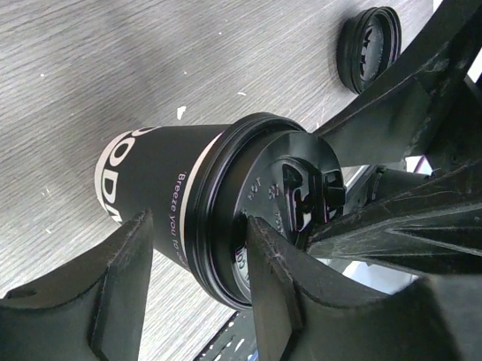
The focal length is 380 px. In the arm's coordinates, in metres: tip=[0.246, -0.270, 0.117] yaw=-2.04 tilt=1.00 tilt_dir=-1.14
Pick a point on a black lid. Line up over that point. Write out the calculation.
Black lid: pixel (369, 46)
Where the gripper would land: (197, 220)
Error right in the image ≈ 0.318 m
Error up in the image ≈ 0.114 m
Image right, in the arm's axes = (cos(yaw), sin(yaw)) = (cos(-2.04), sin(-2.04)) = (-0.452, -0.892)
Image up, in the arm's axes = (-sin(yaw), cos(yaw)) = (0.892, -0.452)
Move = error right × image right + error up × image up = 0.318 × (-0.452, -0.892) + 0.114 × (0.892, -0.452) = (-0.042, -0.335) m
New position = tip + move = (0.246, -0.270) + (-0.042, -0.335) = (0.204, -0.605) m
Distance to move = √((-0.042)² + (-0.335)²) = 0.338 m
Lined up already (within 0.02 m)? 0.338 ≥ 0.02, so no
